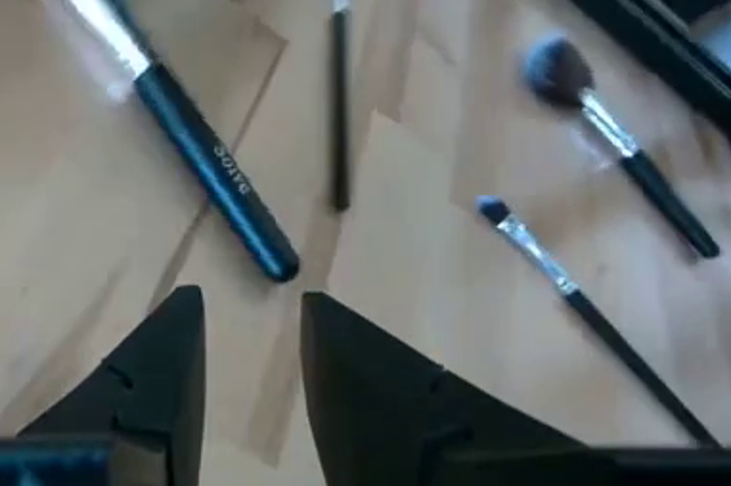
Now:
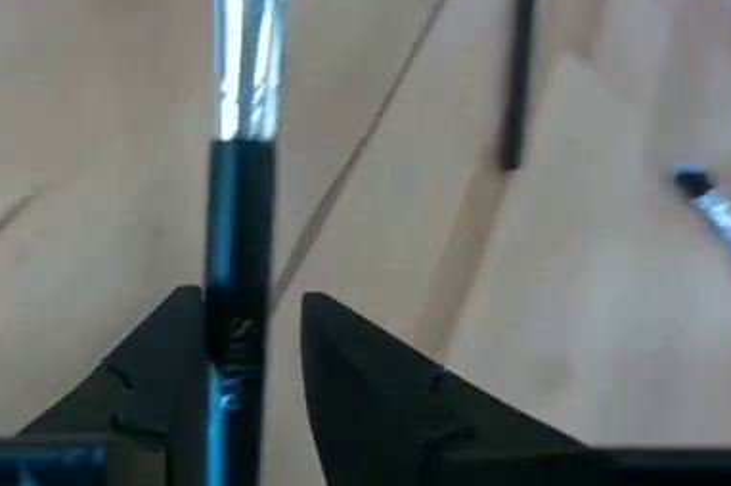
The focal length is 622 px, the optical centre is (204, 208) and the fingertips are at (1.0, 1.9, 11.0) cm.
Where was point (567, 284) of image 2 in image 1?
[401, 305]
